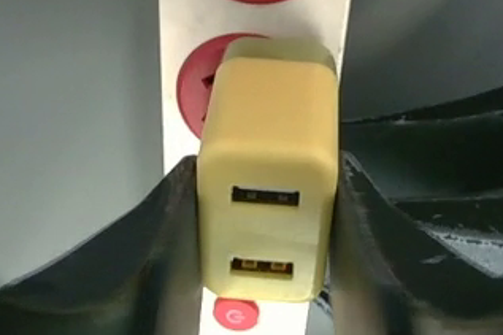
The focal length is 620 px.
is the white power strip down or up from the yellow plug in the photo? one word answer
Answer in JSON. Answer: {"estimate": "up"}
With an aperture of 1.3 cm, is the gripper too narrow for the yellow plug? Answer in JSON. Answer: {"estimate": true}
